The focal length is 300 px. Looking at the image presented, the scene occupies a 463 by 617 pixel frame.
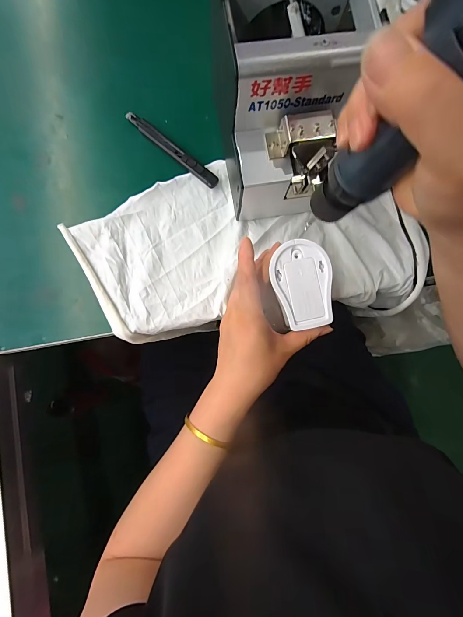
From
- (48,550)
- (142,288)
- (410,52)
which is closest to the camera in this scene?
(410,52)

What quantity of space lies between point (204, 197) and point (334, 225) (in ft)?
0.517

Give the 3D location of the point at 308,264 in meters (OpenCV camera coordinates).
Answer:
(0.078, -0.045, 0.309)

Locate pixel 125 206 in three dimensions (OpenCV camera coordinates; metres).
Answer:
(-0.122, -0.118, 0.353)

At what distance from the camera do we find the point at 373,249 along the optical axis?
0.361 m

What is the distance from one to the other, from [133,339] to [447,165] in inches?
12.49

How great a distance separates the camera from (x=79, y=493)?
0.849m

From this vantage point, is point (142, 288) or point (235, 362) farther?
point (142, 288)

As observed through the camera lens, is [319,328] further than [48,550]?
No

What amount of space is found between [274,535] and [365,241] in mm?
310

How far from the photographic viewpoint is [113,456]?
926 millimetres

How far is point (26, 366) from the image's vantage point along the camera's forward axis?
73.2 cm

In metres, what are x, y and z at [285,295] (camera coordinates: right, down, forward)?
(0.054, -0.013, 0.305)

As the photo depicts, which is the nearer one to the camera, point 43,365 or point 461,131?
point 461,131

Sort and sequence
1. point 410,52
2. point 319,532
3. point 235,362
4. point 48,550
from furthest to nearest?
point 48,550 → point 235,362 → point 319,532 → point 410,52

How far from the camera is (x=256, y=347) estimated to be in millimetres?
289

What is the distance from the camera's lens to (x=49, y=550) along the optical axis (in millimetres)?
774

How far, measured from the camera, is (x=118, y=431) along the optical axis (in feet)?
3.107

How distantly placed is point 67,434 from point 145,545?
0.682 m

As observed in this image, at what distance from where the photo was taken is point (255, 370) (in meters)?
0.291

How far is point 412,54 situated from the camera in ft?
0.364

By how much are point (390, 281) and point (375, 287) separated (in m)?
0.020
